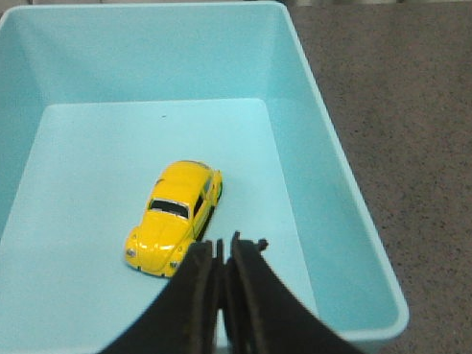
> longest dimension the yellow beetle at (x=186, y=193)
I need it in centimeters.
9.0 centimeters
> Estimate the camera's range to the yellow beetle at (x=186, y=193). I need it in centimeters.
33.1 centimeters
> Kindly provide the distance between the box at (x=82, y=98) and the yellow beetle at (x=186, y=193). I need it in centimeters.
19.5 centimeters
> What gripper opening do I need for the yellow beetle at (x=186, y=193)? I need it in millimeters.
46 millimeters
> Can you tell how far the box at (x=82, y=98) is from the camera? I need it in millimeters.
465 millimeters
